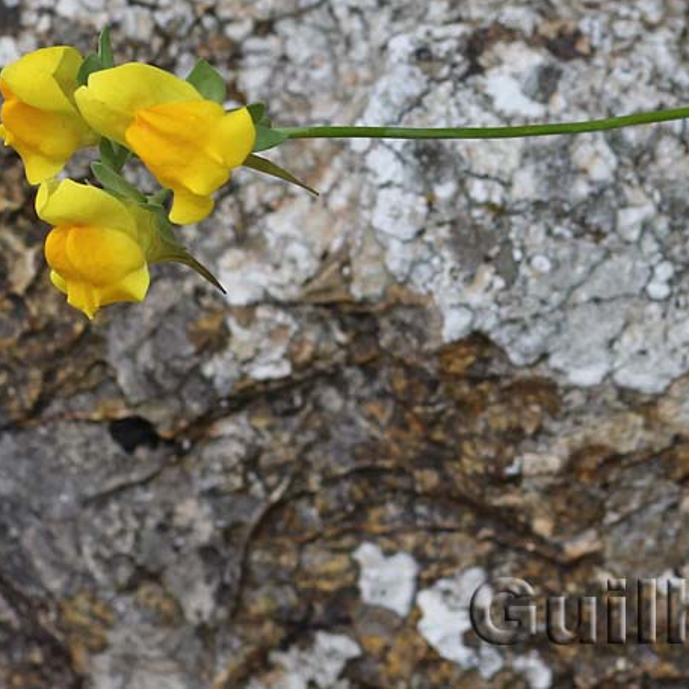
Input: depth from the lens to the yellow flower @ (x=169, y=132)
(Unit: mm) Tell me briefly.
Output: 184 millimetres from the camera.
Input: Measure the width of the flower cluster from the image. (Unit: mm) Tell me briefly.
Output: About 24 millimetres across.
